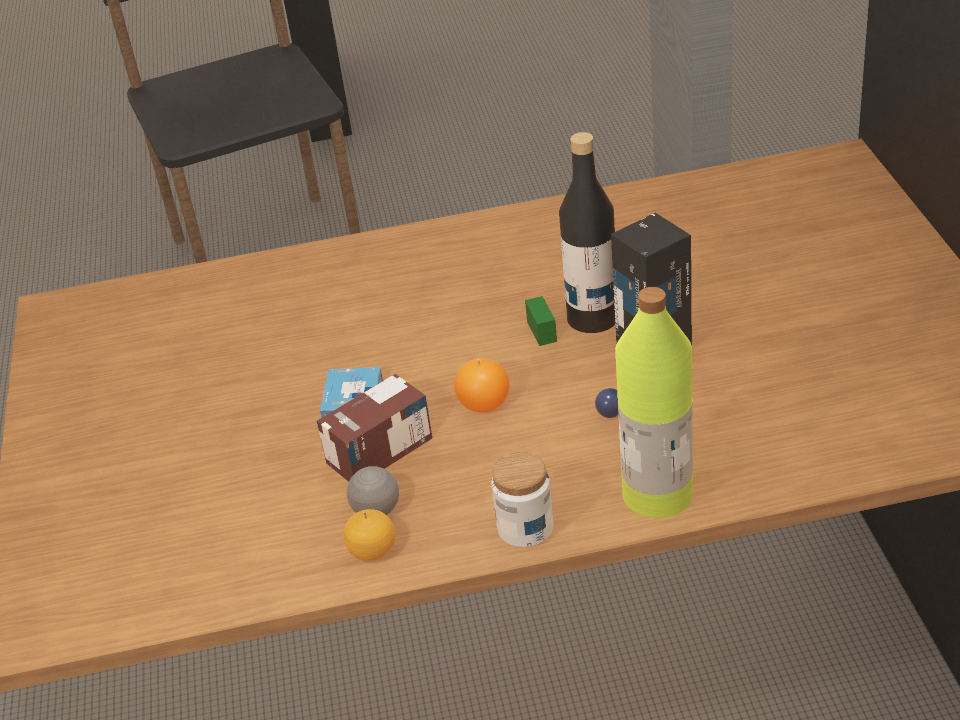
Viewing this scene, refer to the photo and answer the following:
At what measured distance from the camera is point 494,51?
4444mm

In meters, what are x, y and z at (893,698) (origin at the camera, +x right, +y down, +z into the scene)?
(0.705, 0.577, 2.440)

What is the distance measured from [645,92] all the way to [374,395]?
248.8 centimetres

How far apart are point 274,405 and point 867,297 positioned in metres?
0.86

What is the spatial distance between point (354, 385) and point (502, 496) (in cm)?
36.3

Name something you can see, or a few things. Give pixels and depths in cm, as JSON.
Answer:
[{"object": "bottle", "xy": [587, 244], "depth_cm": 197.0}]

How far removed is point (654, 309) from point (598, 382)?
0.39m

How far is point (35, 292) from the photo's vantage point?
3658 mm

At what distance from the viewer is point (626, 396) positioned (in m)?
1.67

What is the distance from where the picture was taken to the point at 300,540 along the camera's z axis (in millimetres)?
1800

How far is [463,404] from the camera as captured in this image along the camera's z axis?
6.352ft

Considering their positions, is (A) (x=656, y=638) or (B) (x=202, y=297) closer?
(B) (x=202, y=297)

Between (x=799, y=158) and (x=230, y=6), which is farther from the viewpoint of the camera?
(x=230, y=6)

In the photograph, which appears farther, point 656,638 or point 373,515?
point 656,638

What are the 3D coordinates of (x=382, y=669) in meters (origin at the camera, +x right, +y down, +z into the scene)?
(-0.177, 0.562, 2.598)

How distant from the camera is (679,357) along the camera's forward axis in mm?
1628

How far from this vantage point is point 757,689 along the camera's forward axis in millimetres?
2483

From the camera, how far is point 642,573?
2716 mm
